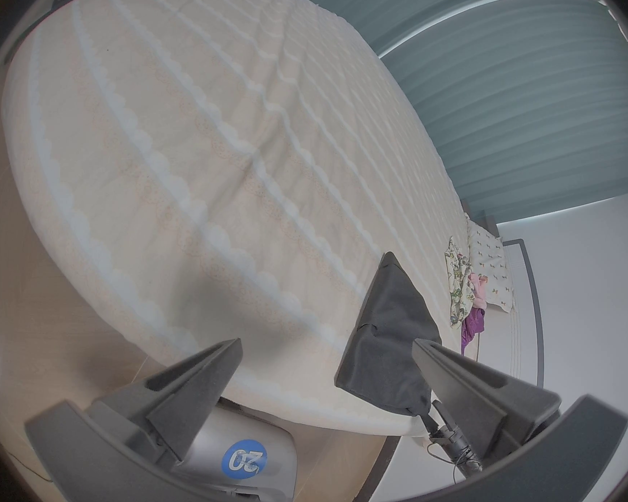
Find the depth of the surface at [453, 332]. Use inches. 21.2
ok so the surface at [470, 106] and the surface at [181, 220], which one is further away from the camera in this shot surface at [470, 106]
hey which is further back, the surface at [423, 101] or the surface at [247, 292] surface at [423, 101]
Camera-to-surface at [339, 302] range? Use inches. 8.4
Camera distance of the surface at [317, 155]? Use inches. 9.2
